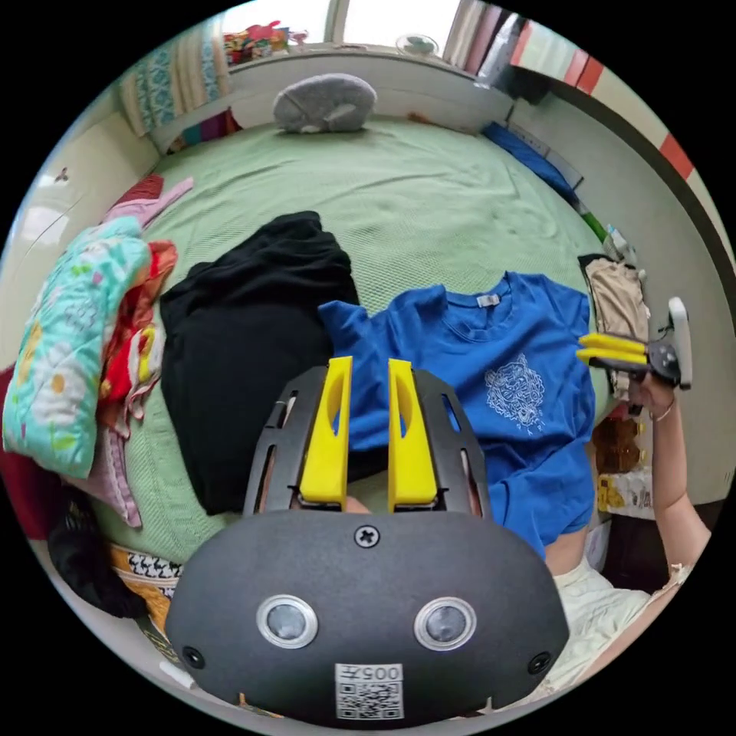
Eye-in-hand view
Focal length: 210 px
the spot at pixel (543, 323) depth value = 333 millimeters.
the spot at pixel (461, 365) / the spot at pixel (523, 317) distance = 177 millimeters.
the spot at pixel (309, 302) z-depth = 240 millimeters.
